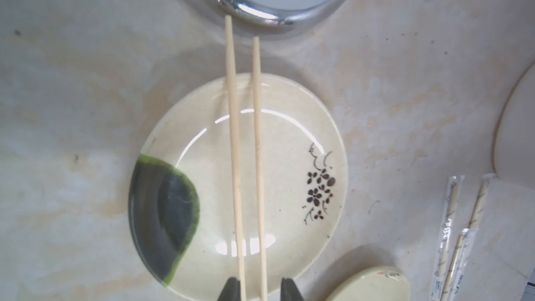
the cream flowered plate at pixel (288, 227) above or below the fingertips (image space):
above
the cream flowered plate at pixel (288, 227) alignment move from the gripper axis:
right 0.03 meters, then down 0.03 meters
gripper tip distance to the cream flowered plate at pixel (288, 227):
0.08 meters
